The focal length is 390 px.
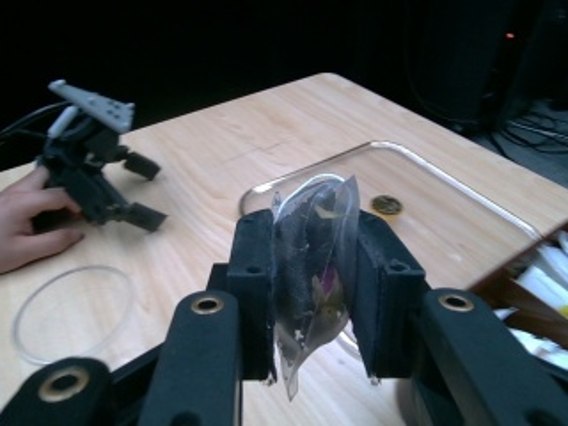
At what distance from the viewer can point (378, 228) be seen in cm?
9.4

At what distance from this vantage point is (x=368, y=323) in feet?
0.270

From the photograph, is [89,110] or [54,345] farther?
[89,110]

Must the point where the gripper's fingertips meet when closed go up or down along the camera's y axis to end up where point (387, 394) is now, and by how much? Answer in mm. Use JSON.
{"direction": "down", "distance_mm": 126}

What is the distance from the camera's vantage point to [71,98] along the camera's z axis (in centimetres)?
32.3

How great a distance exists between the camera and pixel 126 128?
359mm

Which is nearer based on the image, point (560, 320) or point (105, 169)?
point (560, 320)

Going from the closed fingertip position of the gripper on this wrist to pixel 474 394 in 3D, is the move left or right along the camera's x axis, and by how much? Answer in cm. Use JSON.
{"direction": "right", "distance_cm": 1.9}

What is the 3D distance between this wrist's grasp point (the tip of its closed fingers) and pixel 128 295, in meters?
0.288

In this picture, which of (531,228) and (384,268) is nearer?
(384,268)

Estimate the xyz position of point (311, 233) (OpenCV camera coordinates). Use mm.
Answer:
(7, 5, 94)

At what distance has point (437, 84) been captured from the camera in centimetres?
164.1

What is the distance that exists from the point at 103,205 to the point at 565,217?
18.92 inches

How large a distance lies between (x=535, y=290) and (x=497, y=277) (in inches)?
1.45

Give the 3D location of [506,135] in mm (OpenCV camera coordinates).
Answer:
(1036, -360, 1812)

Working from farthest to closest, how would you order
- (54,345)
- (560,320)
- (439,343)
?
(54,345) > (560,320) > (439,343)

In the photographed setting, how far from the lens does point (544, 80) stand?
186.8cm

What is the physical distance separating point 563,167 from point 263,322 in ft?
6.404

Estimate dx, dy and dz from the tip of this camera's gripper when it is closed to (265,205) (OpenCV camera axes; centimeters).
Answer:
(-2.8, -1.8, 32.9)

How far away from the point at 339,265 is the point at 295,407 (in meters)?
0.224

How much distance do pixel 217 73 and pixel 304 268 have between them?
1503 mm

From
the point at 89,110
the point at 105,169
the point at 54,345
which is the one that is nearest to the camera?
the point at 54,345

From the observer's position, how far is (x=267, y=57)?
1.557 meters

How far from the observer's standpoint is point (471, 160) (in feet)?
1.665

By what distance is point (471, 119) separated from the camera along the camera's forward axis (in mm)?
1657

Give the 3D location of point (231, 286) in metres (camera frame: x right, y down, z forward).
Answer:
(-0.010, 0.014, 0.075)

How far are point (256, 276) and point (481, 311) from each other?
4.1 centimetres
